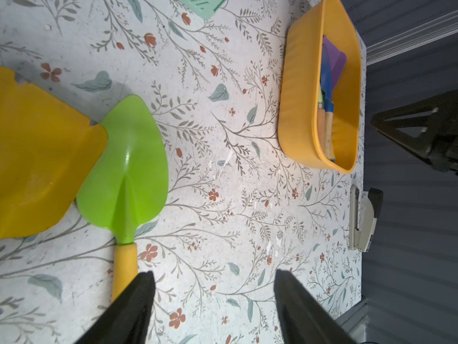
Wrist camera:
Input: Tell me if the green shovel is further right than the fingers.
Output: no
Input: tcp to the green shovel along the approach axis, how far
A rough figure will do. Use a full sentence.
Output: Along the gripper's pointing direction, the green shovel lies ahead of the fingertips by 7cm.
